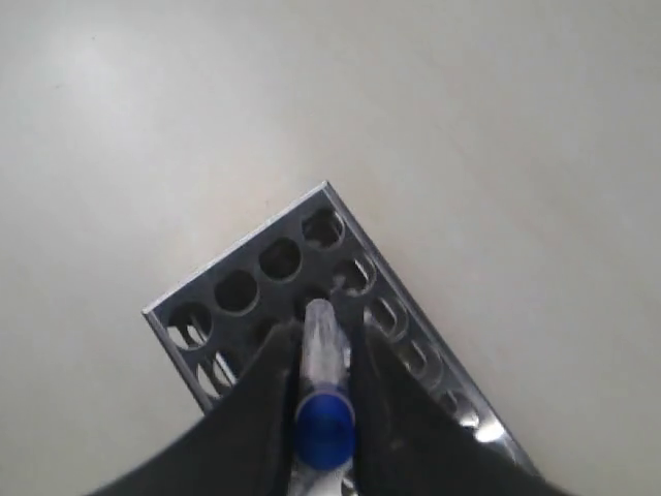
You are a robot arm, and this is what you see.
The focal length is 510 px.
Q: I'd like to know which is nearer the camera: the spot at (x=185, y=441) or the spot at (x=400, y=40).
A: Of the two, the spot at (x=185, y=441) and the spot at (x=400, y=40), the one nearest the camera is the spot at (x=185, y=441).
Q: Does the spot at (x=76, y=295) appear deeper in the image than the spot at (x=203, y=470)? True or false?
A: True
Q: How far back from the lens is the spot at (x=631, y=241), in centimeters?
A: In this image, the depth of the spot at (x=631, y=241) is roughly 34.0 centimetres.
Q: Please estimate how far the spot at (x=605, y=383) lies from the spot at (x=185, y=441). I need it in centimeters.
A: The spot at (x=185, y=441) lies at a distance from the spot at (x=605, y=383) of about 32.2 centimetres.
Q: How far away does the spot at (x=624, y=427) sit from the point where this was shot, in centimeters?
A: The camera's distance to the spot at (x=624, y=427) comes out to 31.6 centimetres.
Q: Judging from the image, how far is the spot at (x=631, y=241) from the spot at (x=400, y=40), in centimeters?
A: From the spot at (x=631, y=241) to the spot at (x=400, y=40) it is 20.9 centimetres.
